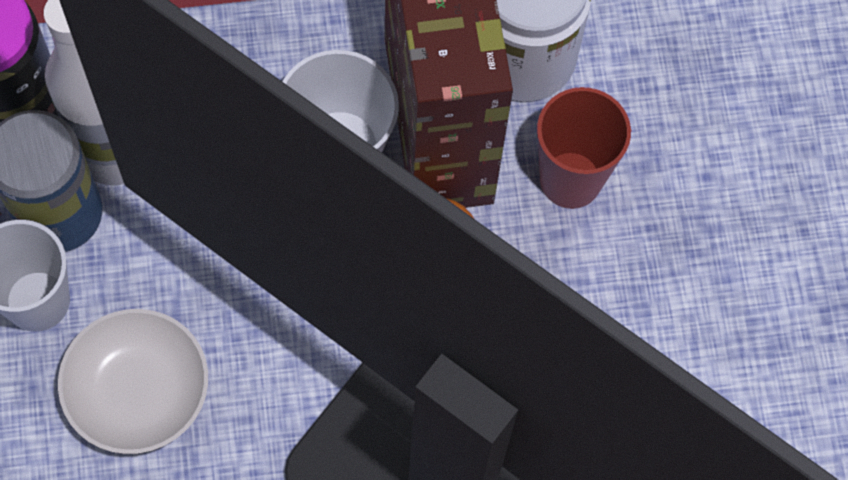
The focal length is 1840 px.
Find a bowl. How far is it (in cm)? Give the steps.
Position in the image: (133, 381)
Endpoints: (58, 381), (207, 381)
Size in pixels = 207 - 58 = 149 px
Physical size ≈ 10.6 cm
Distance = focal length × physical size / size in pixels = 1840 × 10.6 / 149 = 130.9 cm
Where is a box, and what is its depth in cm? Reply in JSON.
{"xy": [450, 93], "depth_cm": 119.8}
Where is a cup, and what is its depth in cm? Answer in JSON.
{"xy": [32, 276], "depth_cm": 136.5}
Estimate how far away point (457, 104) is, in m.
1.208
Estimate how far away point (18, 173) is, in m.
1.266
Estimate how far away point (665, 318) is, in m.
1.370
